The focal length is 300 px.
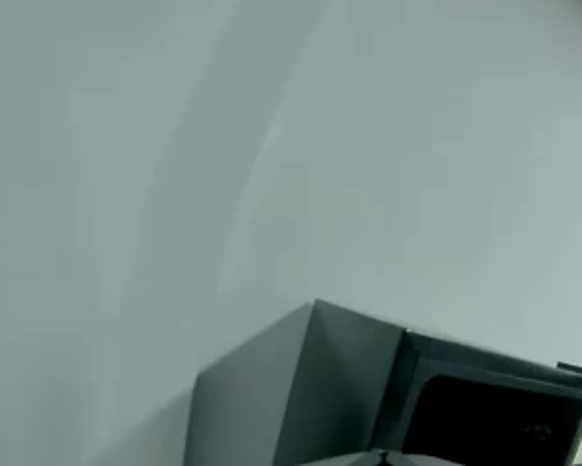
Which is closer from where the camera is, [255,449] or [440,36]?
[255,449]

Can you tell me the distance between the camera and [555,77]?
2.327 feet

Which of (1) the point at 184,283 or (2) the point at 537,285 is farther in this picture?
(2) the point at 537,285

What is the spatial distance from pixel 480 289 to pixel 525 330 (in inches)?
8.48

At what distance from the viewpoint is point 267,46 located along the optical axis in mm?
540

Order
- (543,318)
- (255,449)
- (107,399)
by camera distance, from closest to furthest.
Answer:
1. (107,399)
2. (255,449)
3. (543,318)

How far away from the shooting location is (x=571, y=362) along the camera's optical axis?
611 mm

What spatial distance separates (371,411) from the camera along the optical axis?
0.214 metres

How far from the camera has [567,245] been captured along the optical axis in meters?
0.645

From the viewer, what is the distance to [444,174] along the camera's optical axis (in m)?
0.616

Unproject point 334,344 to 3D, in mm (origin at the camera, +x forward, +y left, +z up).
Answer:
(365, -52, -143)

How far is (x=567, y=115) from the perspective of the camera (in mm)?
700

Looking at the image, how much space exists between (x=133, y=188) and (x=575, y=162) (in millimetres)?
1130

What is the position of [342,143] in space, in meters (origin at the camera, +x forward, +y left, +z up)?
(0.592, -0.094, 0.178)

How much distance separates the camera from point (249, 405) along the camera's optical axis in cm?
51.9

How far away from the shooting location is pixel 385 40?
63.2 cm

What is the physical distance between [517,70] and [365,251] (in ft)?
2.376

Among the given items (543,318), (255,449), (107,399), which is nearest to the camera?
(107,399)

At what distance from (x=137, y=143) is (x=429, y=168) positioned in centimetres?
54.1

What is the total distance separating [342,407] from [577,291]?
0.897 meters

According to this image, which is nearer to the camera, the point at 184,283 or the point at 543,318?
the point at 184,283

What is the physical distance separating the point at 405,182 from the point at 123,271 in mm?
538

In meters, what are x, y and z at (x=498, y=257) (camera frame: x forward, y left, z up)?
(0.612, -0.496, -0.039)
